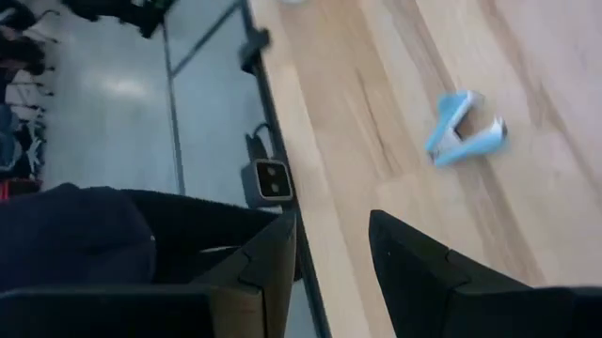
**hmm, the pale blue stapler remover... left of my hand or right?
[A] right
[B] left**
A

**How far ahead of your fingertips is the pale blue stapler remover, counting only the way the gripper faces?
[A] 17.0 cm
[B] 11.9 cm**
B

